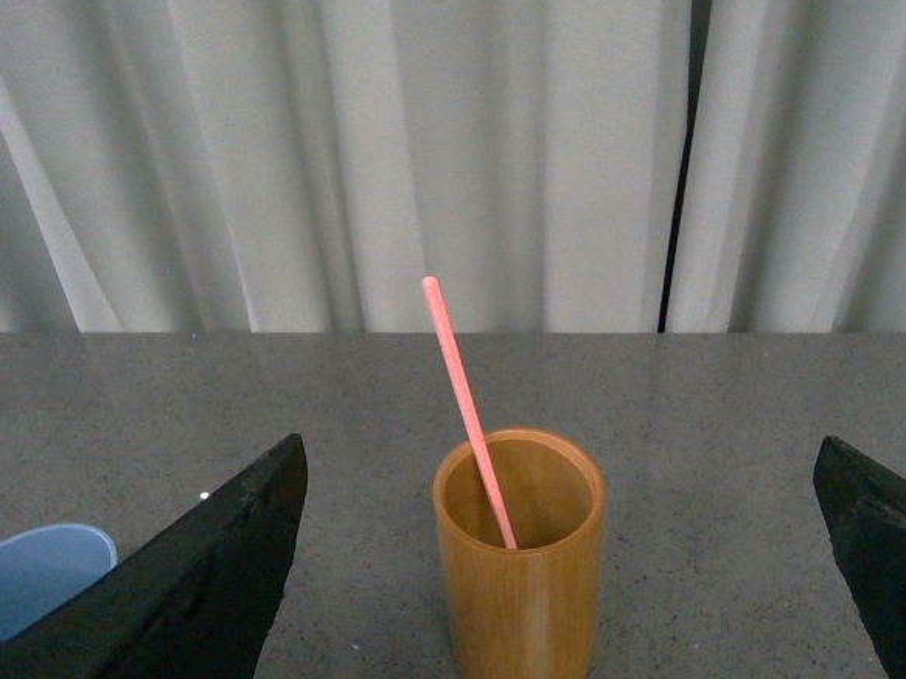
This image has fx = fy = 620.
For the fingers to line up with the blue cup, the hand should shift 236 mm to the left.
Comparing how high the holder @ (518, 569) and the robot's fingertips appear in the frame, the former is lower.
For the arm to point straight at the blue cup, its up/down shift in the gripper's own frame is 199 mm down.
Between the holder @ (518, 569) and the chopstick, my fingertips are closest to the holder.
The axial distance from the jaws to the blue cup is 125 mm.
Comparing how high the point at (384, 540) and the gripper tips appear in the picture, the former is lower.
